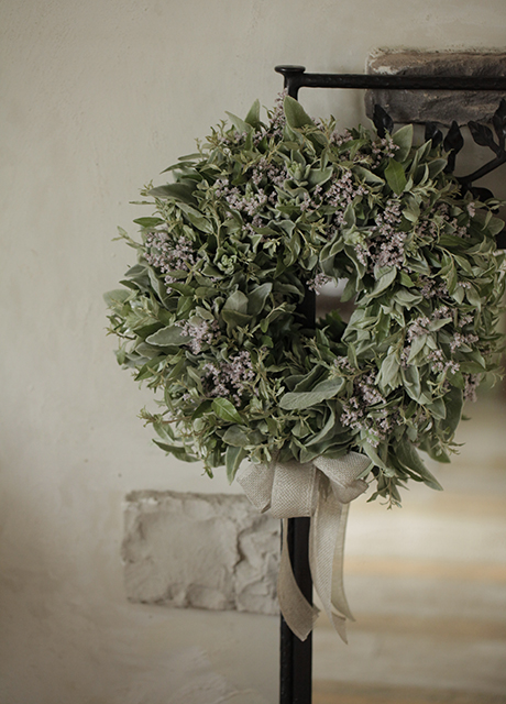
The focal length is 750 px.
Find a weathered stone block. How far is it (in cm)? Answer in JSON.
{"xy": [200, 552], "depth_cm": 80.5}
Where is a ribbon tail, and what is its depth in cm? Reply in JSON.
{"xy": [329, 557], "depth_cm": 68.9}
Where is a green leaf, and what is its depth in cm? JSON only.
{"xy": [312, 395], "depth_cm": 60.3}
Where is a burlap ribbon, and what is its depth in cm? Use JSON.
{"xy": [325, 534], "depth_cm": 69.2}
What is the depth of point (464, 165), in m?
0.707
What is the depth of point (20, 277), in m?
0.784
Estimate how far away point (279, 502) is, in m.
0.652
